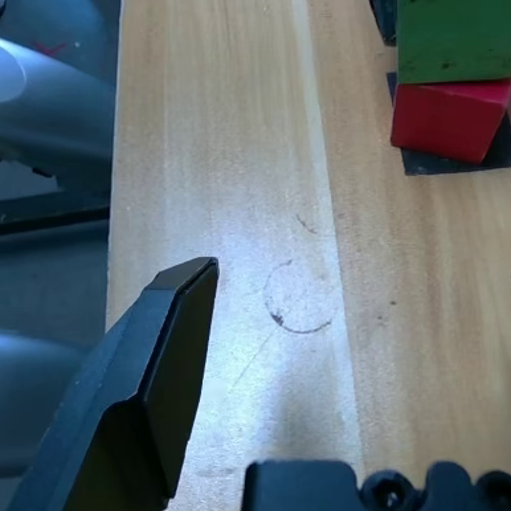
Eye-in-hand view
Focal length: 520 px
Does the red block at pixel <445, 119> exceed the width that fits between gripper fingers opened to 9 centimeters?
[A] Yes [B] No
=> B
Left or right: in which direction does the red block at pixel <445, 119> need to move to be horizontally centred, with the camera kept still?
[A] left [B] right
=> A
